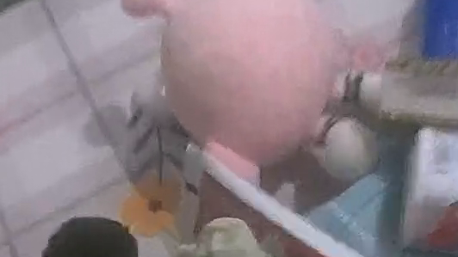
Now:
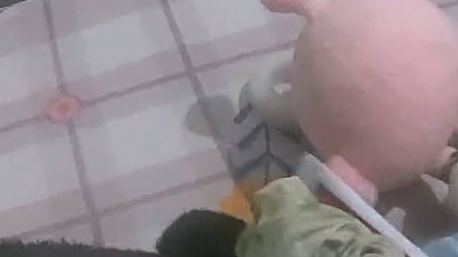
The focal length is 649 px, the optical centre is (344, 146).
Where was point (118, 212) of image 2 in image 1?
[31, 230]
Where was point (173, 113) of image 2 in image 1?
[72, 128]
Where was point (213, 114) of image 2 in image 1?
[107, 124]
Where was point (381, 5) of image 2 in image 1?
out of view
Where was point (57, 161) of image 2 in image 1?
out of view
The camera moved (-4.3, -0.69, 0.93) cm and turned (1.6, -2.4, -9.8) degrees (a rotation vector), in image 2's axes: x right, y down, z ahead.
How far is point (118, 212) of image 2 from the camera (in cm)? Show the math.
In image 1: (31, 230)
Lens distortion: too large to triangulate
Depth by eye ≈ 29.5 cm
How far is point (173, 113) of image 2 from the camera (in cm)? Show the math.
In image 1: (72, 128)
Lens distortion: too large to triangulate
Depth by eye ≈ 33.3 cm
